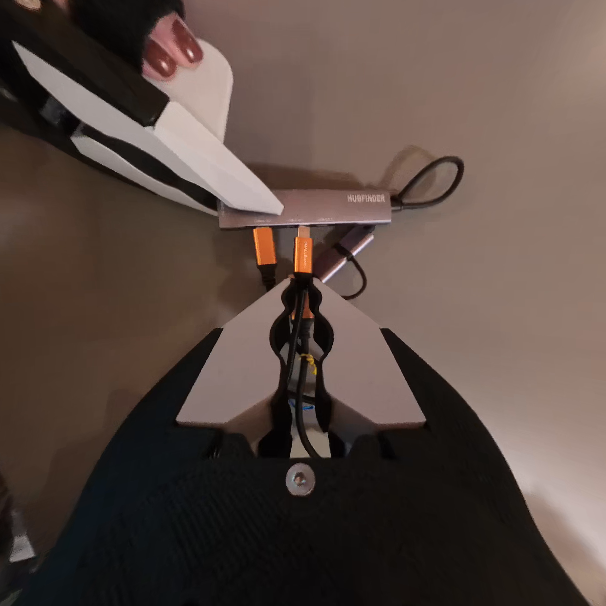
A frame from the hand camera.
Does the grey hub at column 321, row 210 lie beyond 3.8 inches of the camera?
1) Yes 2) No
1
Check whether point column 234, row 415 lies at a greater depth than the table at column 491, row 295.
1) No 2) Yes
1
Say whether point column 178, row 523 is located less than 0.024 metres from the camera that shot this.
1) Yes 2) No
2
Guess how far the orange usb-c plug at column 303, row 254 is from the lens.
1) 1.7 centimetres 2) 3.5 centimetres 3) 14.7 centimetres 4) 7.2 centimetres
3
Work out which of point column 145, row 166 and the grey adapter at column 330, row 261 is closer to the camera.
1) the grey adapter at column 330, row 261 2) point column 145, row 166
2
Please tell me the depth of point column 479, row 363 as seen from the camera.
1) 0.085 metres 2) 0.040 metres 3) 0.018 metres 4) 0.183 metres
4
